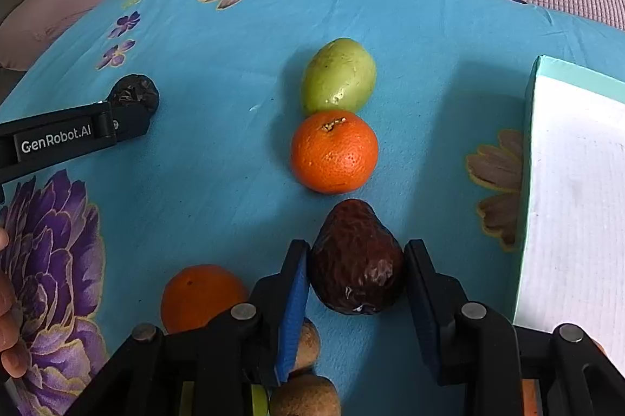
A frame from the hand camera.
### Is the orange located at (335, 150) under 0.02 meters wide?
no

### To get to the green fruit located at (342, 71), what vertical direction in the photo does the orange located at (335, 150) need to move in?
up

